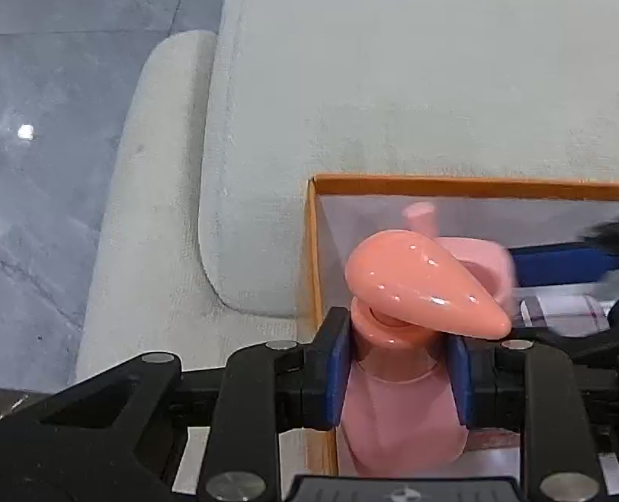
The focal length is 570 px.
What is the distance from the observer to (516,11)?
37.7cm

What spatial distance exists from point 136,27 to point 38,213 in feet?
1.708

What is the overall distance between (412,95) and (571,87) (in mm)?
125

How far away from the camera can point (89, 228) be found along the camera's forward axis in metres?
0.815

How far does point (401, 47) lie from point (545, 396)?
322 millimetres

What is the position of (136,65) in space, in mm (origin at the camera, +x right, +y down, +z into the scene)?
(-357, -353, 1043)

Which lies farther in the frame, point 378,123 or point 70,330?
point 70,330

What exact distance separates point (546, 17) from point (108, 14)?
3.501 feet

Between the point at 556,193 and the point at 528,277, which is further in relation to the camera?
the point at 556,193

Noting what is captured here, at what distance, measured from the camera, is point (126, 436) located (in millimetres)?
75

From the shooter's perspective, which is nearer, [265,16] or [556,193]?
[556,193]

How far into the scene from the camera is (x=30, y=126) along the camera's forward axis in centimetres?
93.0

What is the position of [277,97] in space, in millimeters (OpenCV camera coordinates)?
(-22, -94, 341)

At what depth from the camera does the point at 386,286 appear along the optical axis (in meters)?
0.112

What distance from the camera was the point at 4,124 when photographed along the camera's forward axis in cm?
92.6

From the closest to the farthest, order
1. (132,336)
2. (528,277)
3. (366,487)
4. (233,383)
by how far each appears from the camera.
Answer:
(366,487) → (233,383) → (528,277) → (132,336)

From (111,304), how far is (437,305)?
0.924ft

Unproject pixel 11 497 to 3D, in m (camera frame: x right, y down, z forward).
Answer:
(-0.039, 0.032, 0.059)

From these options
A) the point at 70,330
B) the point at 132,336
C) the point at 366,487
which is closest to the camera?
the point at 366,487

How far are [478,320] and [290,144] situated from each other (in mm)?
246

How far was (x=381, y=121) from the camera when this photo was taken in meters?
0.340

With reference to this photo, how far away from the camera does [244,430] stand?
7.8cm

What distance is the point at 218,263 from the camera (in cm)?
34.1
